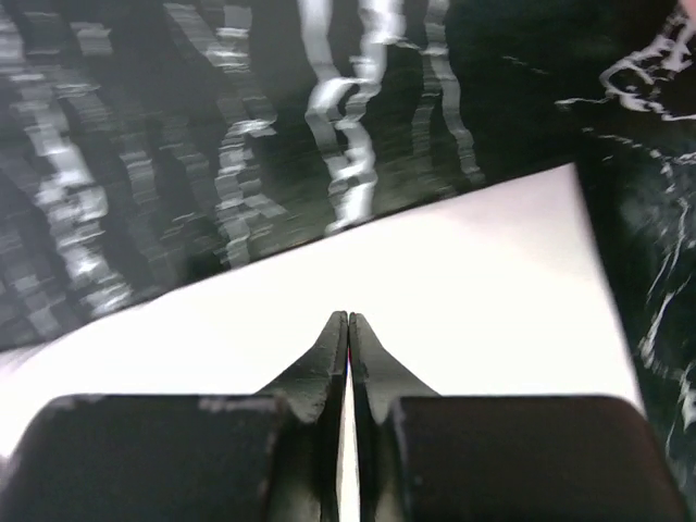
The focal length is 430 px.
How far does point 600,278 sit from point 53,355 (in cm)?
39.9

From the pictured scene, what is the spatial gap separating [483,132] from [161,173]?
0.169 metres

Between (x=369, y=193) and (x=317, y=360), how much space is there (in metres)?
0.096

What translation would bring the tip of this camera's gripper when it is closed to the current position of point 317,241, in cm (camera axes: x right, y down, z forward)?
(-1.5, -3.0, 4.9)

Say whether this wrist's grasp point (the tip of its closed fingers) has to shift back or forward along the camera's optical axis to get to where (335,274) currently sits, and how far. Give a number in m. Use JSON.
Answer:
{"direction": "forward", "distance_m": 0.050}

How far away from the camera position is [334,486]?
0.066 metres

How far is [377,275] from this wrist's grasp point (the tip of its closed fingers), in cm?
4.4

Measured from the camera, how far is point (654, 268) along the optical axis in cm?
14.0

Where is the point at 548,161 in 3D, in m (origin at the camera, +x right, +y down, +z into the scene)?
(0.066, -0.035, 0.143)

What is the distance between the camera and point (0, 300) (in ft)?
1.236

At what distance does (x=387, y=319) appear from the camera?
0.194 meters

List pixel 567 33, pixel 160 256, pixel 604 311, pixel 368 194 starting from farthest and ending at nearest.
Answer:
pixel 160 256 → pixel 368 194 → pixel 604 311 → pixel 567 33

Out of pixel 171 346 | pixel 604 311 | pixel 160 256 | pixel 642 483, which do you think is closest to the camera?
pixel 642 483

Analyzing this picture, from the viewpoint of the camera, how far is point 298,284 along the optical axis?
0.694ft

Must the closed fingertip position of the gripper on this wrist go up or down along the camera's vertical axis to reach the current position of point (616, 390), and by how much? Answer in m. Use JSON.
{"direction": "down", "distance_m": 0.028}

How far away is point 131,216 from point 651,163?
257 mm

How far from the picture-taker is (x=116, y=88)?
22.2 cm

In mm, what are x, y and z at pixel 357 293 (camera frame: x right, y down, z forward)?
(2, 13, 197)

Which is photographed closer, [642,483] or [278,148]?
[642,483]

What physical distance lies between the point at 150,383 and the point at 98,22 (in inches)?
9.00

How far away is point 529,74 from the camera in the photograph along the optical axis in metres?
0.137

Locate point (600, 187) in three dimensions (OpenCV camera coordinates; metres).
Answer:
(0.082, -0.026, 0.139)

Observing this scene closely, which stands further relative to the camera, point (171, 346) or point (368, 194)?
point (171, 346)

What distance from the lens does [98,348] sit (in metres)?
0.317

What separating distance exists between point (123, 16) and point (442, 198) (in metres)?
0.178

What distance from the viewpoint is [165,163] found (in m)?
0.225

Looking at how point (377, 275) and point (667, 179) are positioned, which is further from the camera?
point (377, 275)
